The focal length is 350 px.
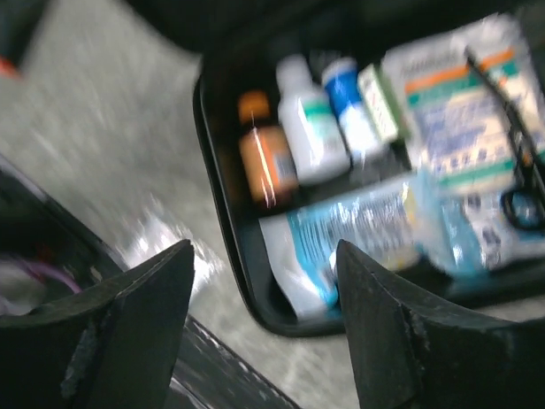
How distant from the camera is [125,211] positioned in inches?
15.70

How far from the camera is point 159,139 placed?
38.7 centimetres

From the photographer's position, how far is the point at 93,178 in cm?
41.7

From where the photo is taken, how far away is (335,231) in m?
0.279

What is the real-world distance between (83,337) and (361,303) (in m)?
0.073

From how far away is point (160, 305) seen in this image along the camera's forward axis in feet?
0.345

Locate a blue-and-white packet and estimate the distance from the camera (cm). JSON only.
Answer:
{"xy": [359, 228], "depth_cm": 27.4}

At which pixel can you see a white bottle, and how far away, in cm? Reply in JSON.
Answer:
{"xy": [311, 127], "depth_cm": 24.8}

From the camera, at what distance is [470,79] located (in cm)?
25.4

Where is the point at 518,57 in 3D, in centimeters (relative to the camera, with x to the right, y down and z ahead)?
(17.9, -10.7, 24.9)

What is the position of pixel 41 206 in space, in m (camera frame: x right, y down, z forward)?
(-0.288, 0.003, 0.434)

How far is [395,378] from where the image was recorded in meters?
0.074

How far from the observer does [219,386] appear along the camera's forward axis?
350mm

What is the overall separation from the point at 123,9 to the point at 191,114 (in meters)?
0.165

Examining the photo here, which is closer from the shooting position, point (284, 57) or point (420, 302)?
point (420, 302)

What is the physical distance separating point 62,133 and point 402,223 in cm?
41.4

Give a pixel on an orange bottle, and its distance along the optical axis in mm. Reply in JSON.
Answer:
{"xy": [264, 158], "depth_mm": 265}

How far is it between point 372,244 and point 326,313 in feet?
0.208

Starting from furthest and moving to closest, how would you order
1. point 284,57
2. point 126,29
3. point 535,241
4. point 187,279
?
point 126,29, point 284,57, point 535,241, point 187,279

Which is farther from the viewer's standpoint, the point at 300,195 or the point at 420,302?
the point at 300,195
